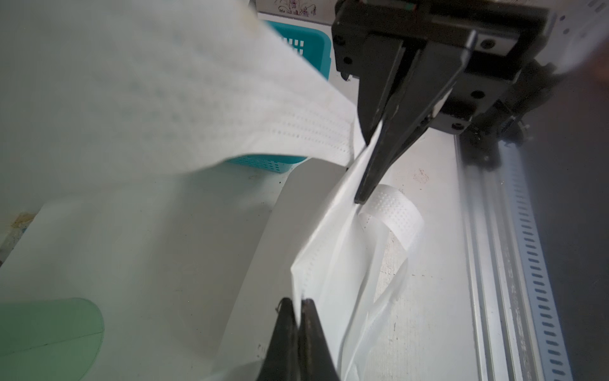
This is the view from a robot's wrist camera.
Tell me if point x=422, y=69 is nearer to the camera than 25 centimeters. Yes.
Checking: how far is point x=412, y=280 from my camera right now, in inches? Approx. 13 inches.
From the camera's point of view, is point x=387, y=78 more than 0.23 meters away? No.
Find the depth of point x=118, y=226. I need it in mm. Approx. 344 millimeters.
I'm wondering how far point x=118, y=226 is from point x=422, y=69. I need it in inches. Approx. 17 inches.
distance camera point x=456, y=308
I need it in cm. Approx. 33 centimeters.
